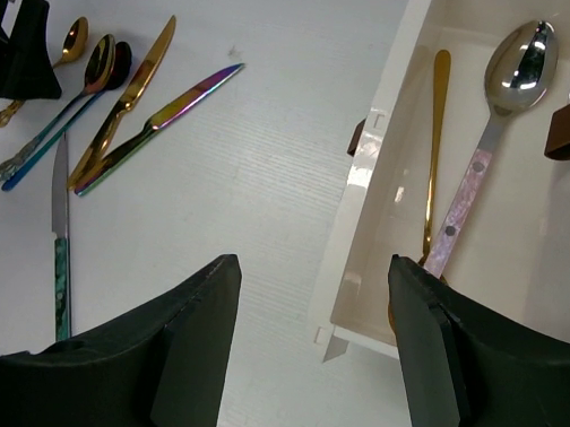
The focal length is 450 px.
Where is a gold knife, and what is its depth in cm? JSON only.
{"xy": [97, 147], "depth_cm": 46.5}
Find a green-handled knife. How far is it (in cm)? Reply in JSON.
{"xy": [200, 90], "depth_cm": 45.7}
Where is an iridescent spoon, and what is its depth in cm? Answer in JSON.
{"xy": [101, 63], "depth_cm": 46.9}
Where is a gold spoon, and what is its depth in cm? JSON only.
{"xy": [75, 41], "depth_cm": 48.7}
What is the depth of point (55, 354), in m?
0.067
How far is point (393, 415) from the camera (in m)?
0.347
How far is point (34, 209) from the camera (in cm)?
46.3
